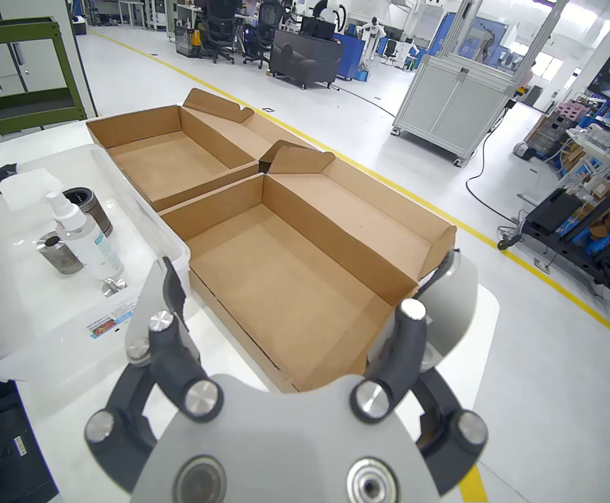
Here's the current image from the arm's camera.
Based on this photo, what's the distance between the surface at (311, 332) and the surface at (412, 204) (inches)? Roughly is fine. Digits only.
15
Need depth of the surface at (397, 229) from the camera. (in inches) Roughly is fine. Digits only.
18
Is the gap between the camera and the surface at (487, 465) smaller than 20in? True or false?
false
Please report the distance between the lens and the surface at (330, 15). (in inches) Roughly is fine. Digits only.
113
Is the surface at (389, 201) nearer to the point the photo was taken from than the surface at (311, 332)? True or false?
false
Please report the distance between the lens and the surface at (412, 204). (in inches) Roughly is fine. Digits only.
20
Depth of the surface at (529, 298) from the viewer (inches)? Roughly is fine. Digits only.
50
